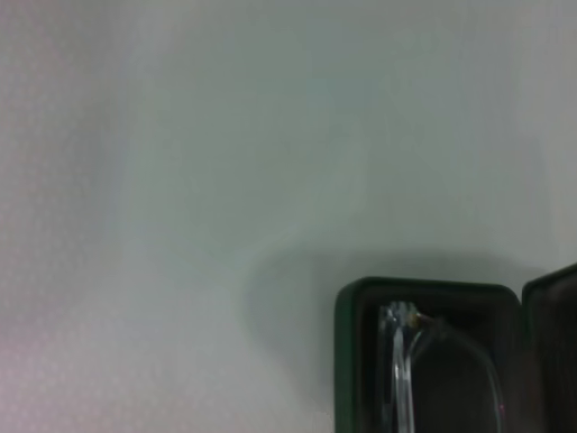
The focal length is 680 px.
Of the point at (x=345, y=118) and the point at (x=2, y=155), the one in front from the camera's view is the point at (x=2, y=155).
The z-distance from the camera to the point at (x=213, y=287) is 21.2 centimetres.
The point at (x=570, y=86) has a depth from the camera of 28.3 centimetres.
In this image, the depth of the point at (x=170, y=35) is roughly 22.8 centimetres.
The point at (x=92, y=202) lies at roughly 20.7 centimetres from the camera.
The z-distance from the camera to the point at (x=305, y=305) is 22.1 centimetres.
